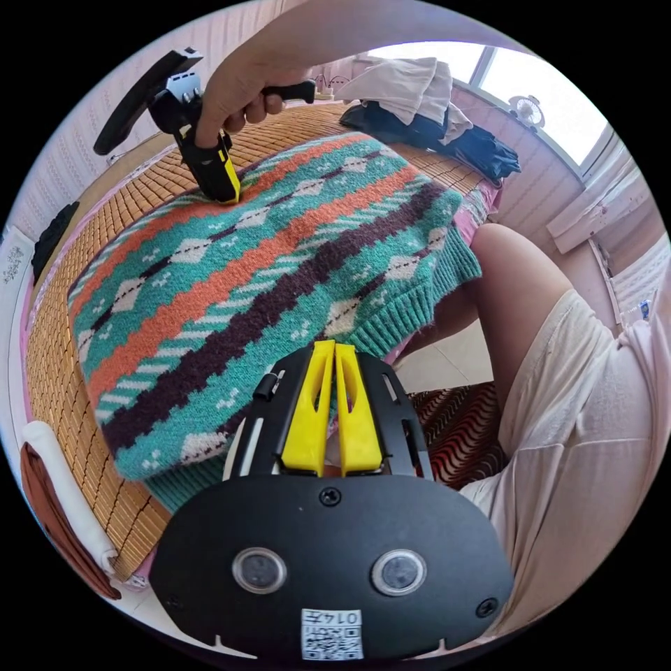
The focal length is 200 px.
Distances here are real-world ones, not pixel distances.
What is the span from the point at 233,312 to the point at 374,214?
0.600 ft

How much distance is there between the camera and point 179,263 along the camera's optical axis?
0.460 ft

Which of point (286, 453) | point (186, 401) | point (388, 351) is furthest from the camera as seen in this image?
point (388, 351)

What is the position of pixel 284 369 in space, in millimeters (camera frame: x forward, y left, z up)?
(98, 27, -14)

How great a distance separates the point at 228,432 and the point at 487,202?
0.70 metres

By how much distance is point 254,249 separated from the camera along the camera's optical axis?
16.8cm

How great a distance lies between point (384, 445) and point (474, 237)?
0.42 metres

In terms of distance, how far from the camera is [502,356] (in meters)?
0.24

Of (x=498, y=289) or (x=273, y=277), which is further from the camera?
(x=498, y=289)

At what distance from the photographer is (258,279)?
0.16m

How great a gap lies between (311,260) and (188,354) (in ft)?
0.45

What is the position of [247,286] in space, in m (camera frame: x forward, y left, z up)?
(0.160, 0.080, 0.049)

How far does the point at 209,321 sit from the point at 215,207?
14.2cm

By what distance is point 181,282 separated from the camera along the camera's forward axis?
0.14m

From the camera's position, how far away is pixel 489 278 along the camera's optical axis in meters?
0.26

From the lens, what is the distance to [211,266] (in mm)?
152

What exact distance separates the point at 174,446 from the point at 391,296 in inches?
9.02

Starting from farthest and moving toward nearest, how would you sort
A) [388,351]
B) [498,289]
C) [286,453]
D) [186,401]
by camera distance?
1. [498,289]
2. [388,351]
3. [186,401]
4. [286,453]

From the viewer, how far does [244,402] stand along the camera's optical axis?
13.3 centimetres

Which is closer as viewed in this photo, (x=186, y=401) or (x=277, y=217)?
(x=186, y=401)

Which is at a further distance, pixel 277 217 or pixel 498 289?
pixel 498 289

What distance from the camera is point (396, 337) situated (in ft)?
0.58

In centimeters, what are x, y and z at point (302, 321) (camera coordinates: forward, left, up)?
(16.1, 3.0, 1.7)
